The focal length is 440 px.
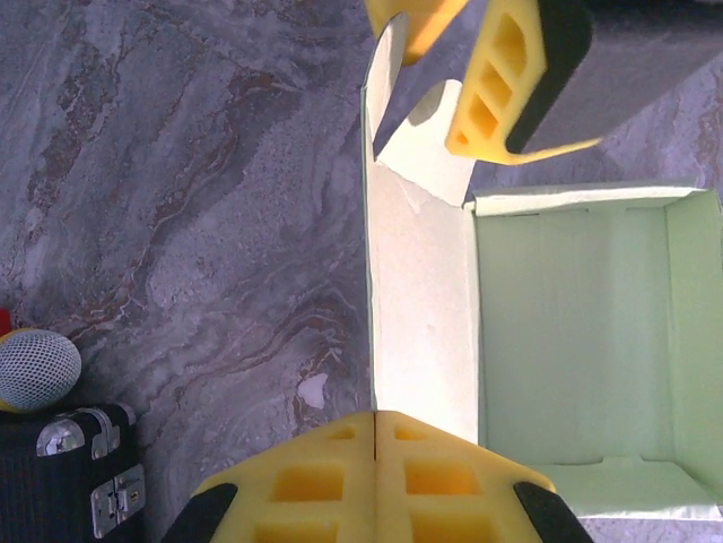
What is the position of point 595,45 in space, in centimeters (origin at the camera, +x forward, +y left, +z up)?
(7.2, -3.7, 3.7)

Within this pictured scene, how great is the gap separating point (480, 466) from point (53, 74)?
1.260ft

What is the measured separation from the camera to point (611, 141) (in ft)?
0.81

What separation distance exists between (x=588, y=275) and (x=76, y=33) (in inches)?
14.85

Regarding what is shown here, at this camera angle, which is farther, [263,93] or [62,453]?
[263,93]

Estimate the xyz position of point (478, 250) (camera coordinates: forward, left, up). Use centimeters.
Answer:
(25.9, -6.5, 1.3)

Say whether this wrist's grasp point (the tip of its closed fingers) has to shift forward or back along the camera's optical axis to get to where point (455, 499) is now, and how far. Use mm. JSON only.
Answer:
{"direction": "back", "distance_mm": 34}

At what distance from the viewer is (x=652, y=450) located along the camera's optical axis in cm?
23.9

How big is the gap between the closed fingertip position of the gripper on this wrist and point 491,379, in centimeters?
17.9

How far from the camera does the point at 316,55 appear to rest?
0.28 metres

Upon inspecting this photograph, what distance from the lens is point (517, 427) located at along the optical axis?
0.25 meters

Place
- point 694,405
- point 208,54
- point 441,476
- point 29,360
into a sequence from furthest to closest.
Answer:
point 208,54 → point 29,360 → point 694,405 → point 441,476

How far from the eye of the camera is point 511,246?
0.26m

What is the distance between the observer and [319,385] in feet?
0.89

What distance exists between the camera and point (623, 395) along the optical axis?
243 mm

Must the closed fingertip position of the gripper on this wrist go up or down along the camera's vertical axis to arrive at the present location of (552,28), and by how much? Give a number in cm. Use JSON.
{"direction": "up", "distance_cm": 7.8}

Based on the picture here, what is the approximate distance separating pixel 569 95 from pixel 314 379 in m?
0.23

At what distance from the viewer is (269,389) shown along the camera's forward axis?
0.910 feet

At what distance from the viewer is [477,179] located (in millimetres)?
259

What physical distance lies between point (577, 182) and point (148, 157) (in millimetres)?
273

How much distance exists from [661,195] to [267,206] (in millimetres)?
219

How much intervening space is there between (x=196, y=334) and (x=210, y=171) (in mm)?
107

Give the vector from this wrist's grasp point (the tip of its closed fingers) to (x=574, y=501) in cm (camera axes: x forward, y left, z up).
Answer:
(12.0, -9.9, -7.6)

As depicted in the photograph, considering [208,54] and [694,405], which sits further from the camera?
[208,54]

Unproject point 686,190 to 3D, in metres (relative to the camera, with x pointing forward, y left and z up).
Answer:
(0.210, -0.153, 0.039)

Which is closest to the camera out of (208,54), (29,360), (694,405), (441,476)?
(441,476)
